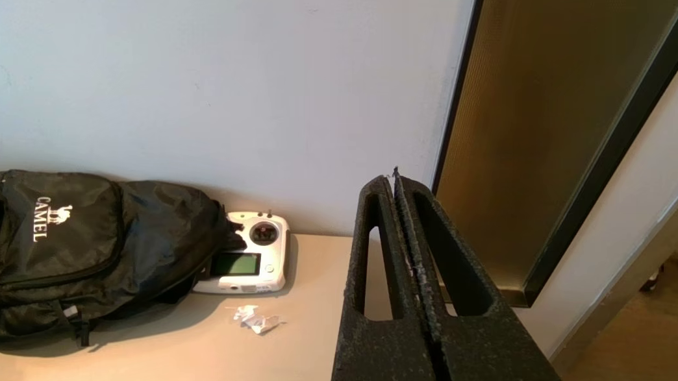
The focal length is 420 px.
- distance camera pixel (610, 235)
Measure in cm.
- Roughly 87.2 cm.
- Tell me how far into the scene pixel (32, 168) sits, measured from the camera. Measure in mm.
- Roughly 824 mm from the viewpoint.
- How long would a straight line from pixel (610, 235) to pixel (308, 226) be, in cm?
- About 63.6 cm, straight-line.
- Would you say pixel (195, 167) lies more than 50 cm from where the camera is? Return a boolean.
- true
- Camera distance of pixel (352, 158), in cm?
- It's 75.3 cm away.
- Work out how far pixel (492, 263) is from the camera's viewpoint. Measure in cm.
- 101.8 cm.
